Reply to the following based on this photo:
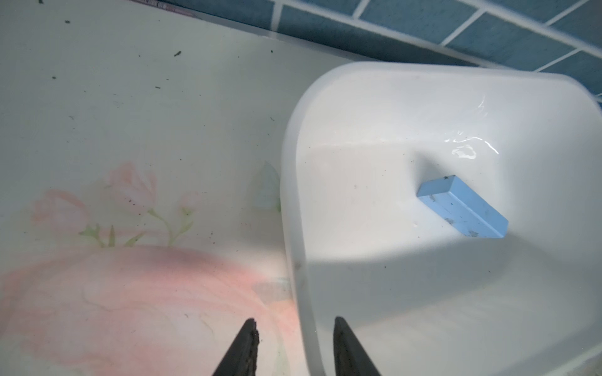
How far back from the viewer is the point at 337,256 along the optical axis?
159 millimetres

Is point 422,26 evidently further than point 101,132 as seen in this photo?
Yes

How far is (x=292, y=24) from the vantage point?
0.559 feet

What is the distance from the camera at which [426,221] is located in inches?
7.16

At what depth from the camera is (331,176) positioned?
164 millimetres

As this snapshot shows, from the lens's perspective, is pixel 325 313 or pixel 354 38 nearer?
pixel 325 313

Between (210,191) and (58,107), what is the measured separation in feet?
0.321

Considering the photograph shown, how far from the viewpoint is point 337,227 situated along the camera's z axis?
0.529 feet

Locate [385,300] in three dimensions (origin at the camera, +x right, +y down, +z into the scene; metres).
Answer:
(0.071, 0.072, 0.165)

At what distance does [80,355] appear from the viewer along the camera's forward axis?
0.115 m

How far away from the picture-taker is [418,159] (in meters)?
0.186

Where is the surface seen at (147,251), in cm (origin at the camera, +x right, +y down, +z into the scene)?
(-9.0, 2.9, 12.9)

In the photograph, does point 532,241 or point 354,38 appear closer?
point 354,38

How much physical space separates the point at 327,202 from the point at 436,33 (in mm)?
161

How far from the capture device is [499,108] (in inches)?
6.99

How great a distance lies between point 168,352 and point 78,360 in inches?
1.77

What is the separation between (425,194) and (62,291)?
25.1cm
